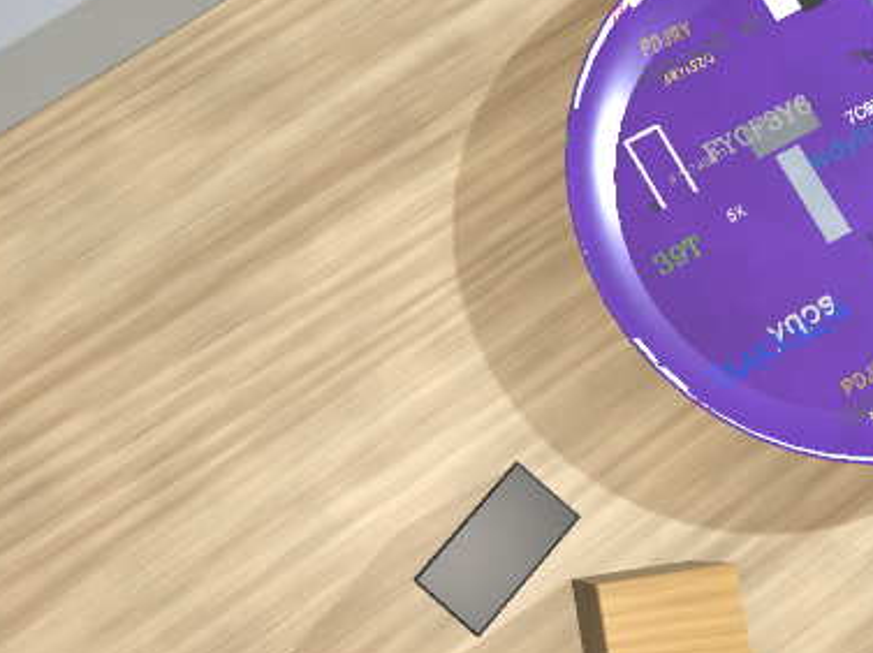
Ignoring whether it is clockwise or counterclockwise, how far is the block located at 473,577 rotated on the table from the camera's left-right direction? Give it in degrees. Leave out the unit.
48

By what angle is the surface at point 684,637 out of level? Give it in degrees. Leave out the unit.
0

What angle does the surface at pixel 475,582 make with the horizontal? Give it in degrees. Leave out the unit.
0

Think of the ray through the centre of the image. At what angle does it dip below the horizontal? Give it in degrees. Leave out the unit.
76

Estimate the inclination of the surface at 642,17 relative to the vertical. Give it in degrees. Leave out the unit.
55

